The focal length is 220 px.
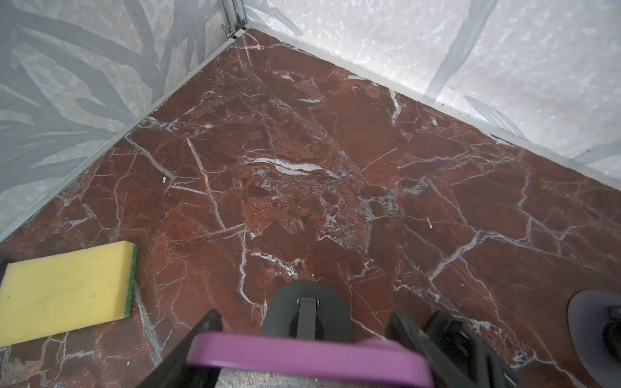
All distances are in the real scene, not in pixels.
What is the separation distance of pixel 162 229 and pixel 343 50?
0.38 meters

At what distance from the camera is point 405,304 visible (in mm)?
216

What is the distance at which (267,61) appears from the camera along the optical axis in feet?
1.19

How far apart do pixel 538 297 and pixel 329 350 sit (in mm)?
279

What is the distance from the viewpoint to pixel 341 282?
8.86 inches

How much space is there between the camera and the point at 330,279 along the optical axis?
0.23m

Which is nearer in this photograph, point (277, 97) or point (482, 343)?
point (482, 343)

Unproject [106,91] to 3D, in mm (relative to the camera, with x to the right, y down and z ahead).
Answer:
(-299, -149, 334)

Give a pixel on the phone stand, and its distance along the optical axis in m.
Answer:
[304,310], 0.197 m

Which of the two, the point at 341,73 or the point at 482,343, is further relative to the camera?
the point at 341,73

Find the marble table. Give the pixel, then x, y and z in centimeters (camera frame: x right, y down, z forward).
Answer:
[302, 151], at (0.0, -5.5, 29.0)

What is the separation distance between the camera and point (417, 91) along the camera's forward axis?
34.8 cm

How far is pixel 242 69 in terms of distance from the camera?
1.169 ft

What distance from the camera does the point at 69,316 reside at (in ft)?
0.66

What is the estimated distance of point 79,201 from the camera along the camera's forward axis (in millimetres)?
269

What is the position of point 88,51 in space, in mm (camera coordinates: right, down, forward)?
(-291, -184, 297)

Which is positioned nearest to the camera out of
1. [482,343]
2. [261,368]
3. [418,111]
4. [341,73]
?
[261,368]

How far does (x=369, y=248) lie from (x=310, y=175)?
0.351ft

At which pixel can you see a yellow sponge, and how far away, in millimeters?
(67, 292), 208 millimeters

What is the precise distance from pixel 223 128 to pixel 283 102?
0.09 meters
